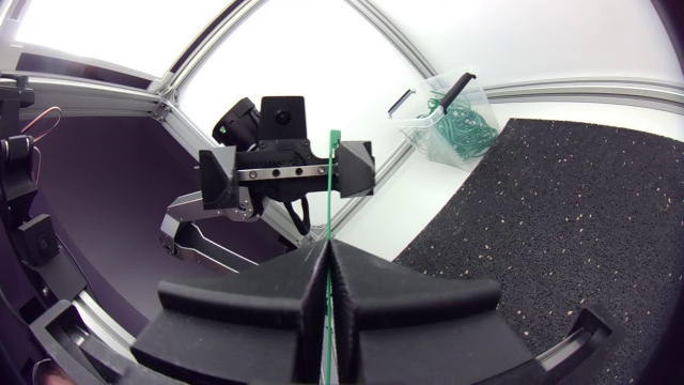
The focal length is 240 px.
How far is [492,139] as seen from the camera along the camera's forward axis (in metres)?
0.461

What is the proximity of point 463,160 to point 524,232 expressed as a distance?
0.783 feet

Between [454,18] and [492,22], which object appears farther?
[454,18]

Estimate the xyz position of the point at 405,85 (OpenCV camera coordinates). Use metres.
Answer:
(0.262, -0.340, 0.794)

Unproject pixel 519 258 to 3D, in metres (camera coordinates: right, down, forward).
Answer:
(0.258, 0.107, 0.248)

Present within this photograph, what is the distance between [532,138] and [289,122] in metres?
0.455

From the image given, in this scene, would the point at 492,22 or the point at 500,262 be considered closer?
the point at 500,262

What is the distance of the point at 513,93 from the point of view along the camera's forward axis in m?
0.471

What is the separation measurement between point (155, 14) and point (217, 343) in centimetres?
74.6

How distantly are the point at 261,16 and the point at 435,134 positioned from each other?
27.47 inches

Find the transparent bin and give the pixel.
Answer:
(449, 118)

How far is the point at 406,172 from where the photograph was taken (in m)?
0.740

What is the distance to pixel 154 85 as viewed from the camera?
58.4 centimetres

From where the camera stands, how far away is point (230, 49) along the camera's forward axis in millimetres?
697

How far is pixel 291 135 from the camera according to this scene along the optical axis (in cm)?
22.8

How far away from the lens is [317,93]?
0.770 meters

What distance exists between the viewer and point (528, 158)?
0.339 m

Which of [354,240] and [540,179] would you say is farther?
[354,240]
